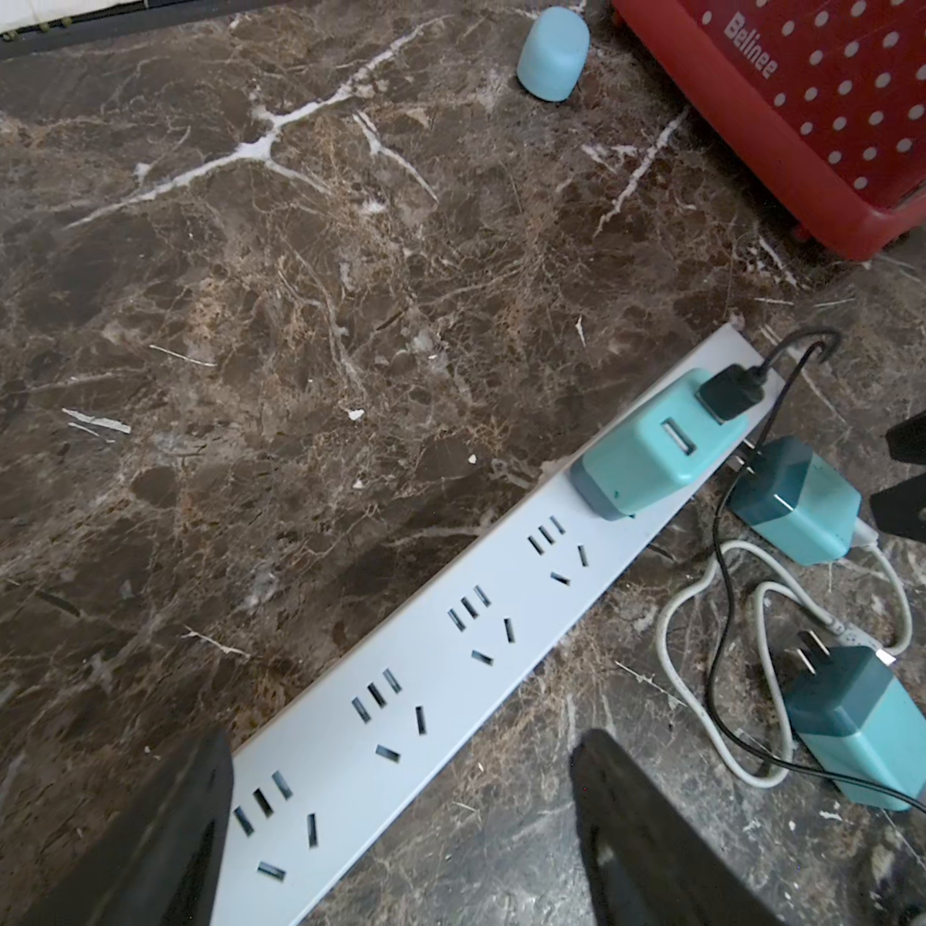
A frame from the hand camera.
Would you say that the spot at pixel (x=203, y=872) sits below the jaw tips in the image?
Yes.

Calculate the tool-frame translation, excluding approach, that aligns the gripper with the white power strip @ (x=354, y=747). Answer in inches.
0.5 in left, 2.2 in down.

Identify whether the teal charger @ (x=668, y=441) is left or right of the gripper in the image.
Right.

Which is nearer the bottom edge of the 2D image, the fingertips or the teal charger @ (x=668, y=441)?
The fingertips.

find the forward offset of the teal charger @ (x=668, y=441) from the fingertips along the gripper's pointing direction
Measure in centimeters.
About 8.9 cm.

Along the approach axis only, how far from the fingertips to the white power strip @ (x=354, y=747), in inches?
About 1.7 in.

